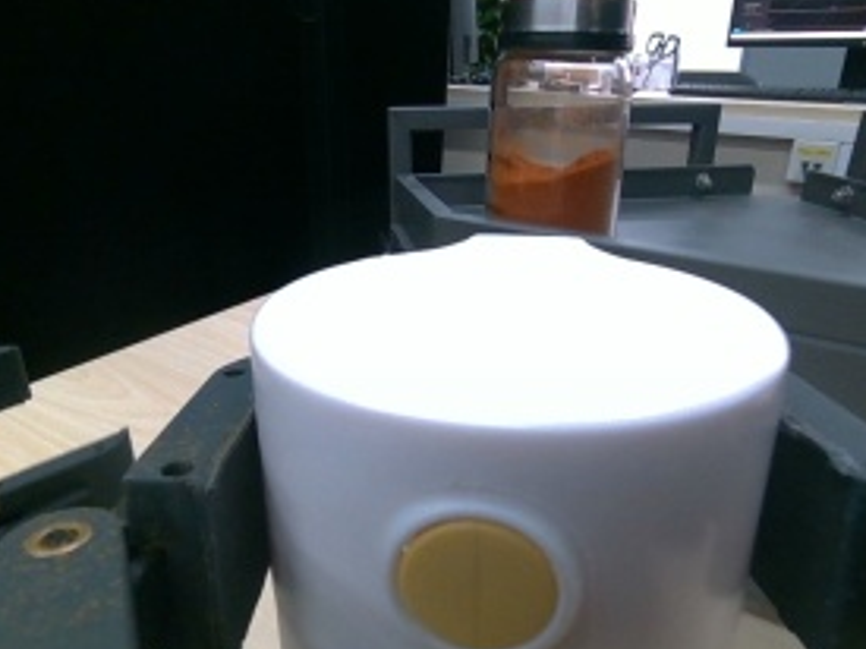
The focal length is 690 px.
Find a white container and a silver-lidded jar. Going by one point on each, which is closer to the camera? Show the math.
White container: at (521, 385), depth ≈ 6.6 cm
Silver-lidded jar: at (562, 86), depth ≈ 26.3 cm
Comparison: 6.6 < 26.3
Closer to the camera: white container
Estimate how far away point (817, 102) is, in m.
1.492
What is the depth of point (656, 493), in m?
0.065
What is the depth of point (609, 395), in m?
0.065
